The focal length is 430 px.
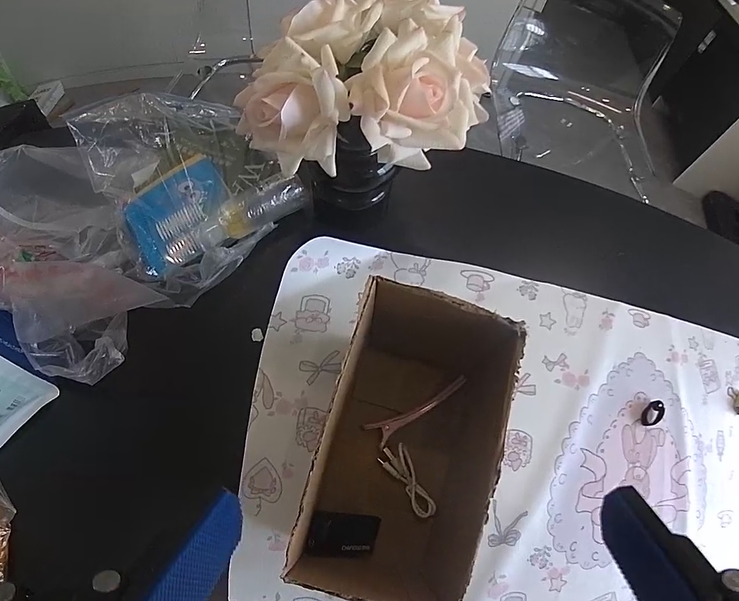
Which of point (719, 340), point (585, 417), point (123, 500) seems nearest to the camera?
point (123, 500)

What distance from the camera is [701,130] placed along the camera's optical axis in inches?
53.93

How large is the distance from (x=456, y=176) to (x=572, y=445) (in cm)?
32.4

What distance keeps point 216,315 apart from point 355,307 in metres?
0.136

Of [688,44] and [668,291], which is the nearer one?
[668,291]

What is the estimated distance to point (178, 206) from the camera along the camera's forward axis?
1.364 feet

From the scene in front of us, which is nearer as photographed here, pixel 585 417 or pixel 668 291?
pixel 585 417

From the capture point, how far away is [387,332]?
34.1 centimetres

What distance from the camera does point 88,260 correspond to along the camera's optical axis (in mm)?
383

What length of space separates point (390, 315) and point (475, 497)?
0.142 metres

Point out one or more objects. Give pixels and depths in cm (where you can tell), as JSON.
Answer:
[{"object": "coiled cable", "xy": [411, 491]}, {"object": "open cardboard box", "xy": [483, 358], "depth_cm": 32.4}, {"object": "pink hair clip", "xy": [418, 412], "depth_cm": 36.1}, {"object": "black ring", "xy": [652, 412]}, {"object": "patterned placemat", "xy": [634, 329], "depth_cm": 42.3}, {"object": "small black case", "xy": [345, 535], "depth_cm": 29.5}]

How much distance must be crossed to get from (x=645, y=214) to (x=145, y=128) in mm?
638

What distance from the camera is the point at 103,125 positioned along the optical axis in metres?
0.373

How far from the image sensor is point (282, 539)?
321 mm

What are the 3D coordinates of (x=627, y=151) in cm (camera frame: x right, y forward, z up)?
(70.1, 99.7, 45.1)

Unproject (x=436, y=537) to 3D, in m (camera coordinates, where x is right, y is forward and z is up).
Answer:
(0.050, 0.297, -0.186)

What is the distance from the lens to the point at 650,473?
358 mm

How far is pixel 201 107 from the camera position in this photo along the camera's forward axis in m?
0.457
